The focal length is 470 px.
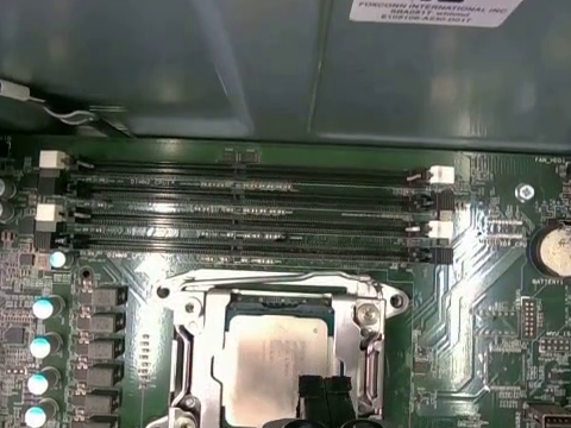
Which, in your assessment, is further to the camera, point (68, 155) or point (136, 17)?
point (68, 155)

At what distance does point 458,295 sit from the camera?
0.622ft

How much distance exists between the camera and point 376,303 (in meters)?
0.185

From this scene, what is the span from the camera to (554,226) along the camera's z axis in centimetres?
18.6

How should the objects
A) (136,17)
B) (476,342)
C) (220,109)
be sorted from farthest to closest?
1. (476,342)
2. (220,109)
3. (136,17)

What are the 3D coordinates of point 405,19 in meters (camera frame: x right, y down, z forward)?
(0.024, -0.038, 0.092)

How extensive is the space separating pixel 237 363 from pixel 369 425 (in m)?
0.076

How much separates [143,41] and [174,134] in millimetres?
84

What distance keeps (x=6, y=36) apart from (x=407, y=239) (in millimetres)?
147

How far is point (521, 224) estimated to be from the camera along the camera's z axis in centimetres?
19.1

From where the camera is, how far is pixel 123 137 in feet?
0.637

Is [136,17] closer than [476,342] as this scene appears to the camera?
Yes

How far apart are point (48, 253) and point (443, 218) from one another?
15.4 centimetres

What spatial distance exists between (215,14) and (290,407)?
14.1 centimetres

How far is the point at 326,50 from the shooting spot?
4.30 inches

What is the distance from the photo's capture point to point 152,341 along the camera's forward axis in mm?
189

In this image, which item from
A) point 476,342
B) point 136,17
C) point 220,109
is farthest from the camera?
point 476,342

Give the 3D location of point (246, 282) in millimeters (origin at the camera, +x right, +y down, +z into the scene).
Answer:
(-15, 27, 187)

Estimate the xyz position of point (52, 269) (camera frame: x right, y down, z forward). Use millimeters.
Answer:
(-93, 22, 191)

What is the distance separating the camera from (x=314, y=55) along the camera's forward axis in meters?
0.112

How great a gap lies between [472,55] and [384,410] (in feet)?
0.457

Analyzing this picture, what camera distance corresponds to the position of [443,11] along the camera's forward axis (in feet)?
0.289
